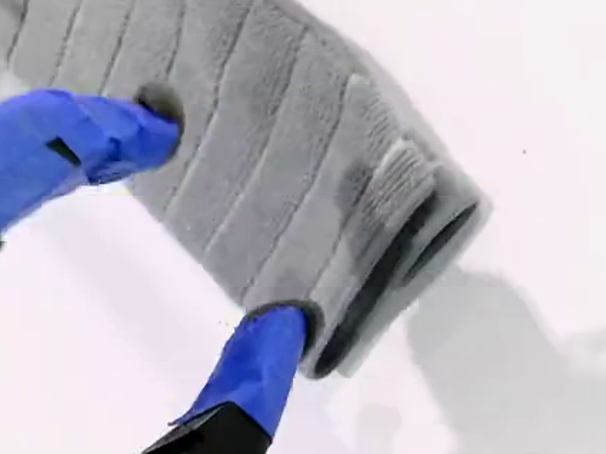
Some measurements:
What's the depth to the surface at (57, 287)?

Approx. 11.7 inches.

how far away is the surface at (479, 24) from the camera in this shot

Approx. 7.3 inches.

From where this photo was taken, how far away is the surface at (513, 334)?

Approx. 7.6 inches.

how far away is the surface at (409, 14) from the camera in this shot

Approx. 7.7 inches.

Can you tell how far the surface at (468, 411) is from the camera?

Approx. 7.8 inches.

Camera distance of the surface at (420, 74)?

Approx. 7.7 inches.

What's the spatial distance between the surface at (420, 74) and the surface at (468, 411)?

Approx. 4.2 inches.

